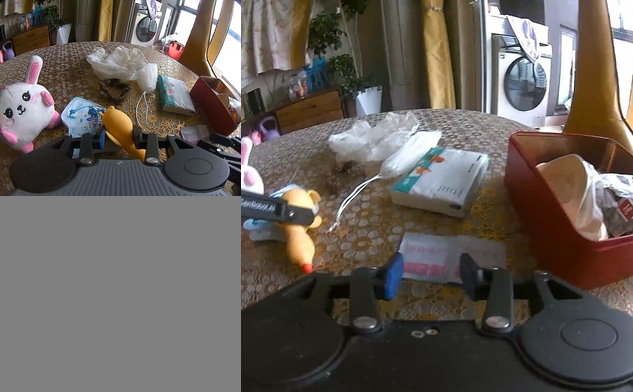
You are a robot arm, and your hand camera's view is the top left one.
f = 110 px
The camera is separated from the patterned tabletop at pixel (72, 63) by 11.5 inches.
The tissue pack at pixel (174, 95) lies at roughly 9.1 inches from the camera.
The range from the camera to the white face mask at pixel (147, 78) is 9.9 inches.
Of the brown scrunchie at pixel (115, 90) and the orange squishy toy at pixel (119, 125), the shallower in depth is the orange squishy toy.
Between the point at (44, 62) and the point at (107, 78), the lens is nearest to the point at (107, 78).
